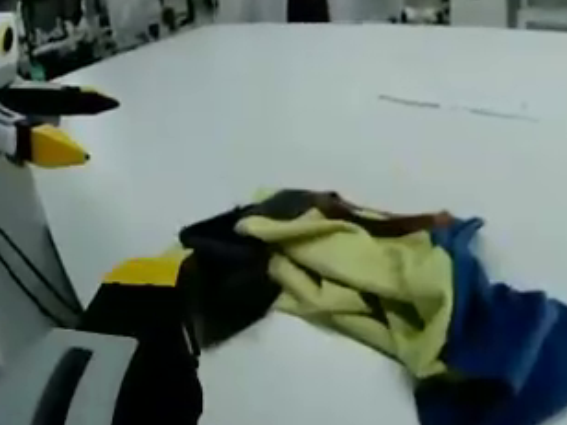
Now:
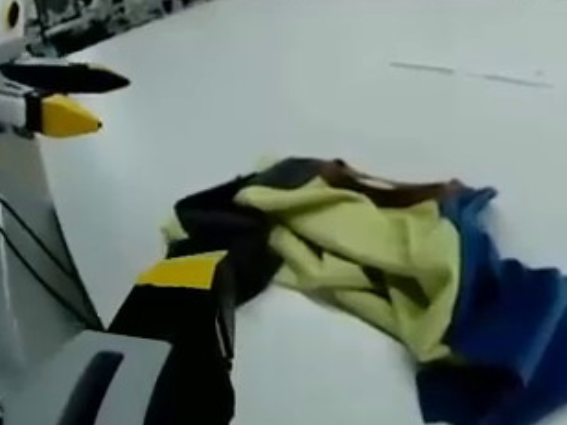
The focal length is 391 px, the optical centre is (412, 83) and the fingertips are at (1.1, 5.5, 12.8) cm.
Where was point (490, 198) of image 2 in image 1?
[478, 228]
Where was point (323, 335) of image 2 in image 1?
[322, 357]
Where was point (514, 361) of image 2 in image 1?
[506, 375]
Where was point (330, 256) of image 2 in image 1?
[328, 283]
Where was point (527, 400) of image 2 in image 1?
[519, 410]
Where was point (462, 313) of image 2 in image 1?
[456, 333]
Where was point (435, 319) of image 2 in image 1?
[431, 339]
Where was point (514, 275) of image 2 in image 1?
[503, 297]
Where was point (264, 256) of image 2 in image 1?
[263, 283]
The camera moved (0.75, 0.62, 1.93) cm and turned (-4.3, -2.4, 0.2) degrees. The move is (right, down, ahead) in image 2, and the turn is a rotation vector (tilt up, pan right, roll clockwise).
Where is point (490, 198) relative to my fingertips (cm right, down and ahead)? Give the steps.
Match in image 1: (478, 228)
Lens distortion: small
Corrected for the turn = (478, 228) rotated by (4.3, 2.4, -0.2) degrees = (494, 196)
Disparity in x = 494 − 490 = 4 px, too small to triangulate
Depth by eye ≈ 30.0 cm
Right of the camera ≈ 6.2 cm
Down from the camera ≈ 9.3 cm
From the fingertips = (right, down, depth) − fingertips = (6.2, 9.3, 30.0) − (1.1, 5.5, 12.8) = (5.1, 3.8, 17.2) cm
Would closing now pinch that exact spot? no
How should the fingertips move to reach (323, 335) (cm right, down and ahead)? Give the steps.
Match in image 1: (322, 357)
Lens distortion: too large to triangulate
Depth by eye ≈ 22.0 cm
Right of the camera ≈ -6.1 cm
Down from the camera ≈ 17.1 cm
From the fingertips = (right, down, depth) − fingertips = (-6.1, 17.1, 22.0) − (1.1, 5.5, 12.8) = (-7.2, 11.6, 9.2) cm
Would closing now pinch that exact spot? no
